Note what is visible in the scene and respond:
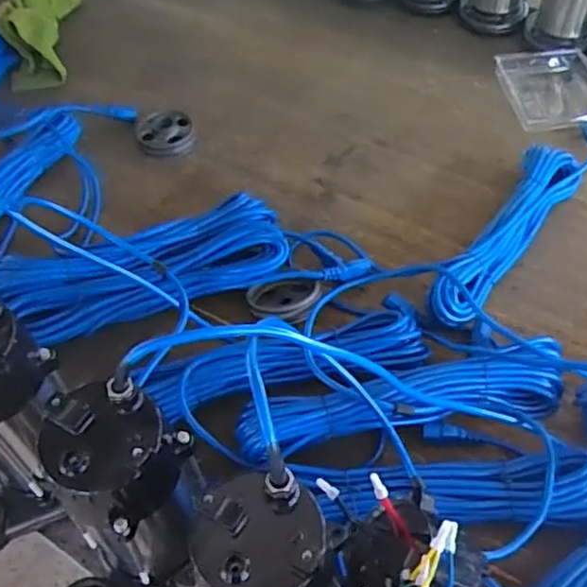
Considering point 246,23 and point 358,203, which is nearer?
point 358,203

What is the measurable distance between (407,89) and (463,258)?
15.85 inches

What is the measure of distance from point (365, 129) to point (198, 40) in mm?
448

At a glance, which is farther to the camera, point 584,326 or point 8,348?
point 584,326

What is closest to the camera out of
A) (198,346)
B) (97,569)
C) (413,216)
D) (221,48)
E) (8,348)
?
(8,348)

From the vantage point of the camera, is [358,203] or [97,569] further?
[358,203]

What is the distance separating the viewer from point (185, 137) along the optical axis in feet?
3.284

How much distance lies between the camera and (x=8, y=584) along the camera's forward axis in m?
1.294

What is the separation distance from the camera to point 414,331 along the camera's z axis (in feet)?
2.415

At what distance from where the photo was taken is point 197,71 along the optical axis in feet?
3.880

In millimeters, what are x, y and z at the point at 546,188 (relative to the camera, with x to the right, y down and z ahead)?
(341, -141, 873)

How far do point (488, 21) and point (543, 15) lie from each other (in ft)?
0.341

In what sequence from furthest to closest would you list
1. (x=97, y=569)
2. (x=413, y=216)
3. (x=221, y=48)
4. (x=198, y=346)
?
1. (x=221, y=48)
2. (x=413, y=216)
3. (x=198, y=346)
4. (x=97, y=569)

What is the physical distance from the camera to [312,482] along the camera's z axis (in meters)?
0.540

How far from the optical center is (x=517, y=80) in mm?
1105

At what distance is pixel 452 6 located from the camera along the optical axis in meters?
1.191

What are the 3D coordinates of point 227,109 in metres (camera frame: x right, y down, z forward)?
(-0.109, -0.304, 1.083)

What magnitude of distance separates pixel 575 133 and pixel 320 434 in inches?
24.45

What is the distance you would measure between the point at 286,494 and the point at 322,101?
0.795 meters

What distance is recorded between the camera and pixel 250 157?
3.258 ft

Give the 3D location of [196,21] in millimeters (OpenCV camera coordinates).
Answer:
(-193, -540, 1308)

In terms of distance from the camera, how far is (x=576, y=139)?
0.934 metres

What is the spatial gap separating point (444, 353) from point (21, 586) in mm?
1043
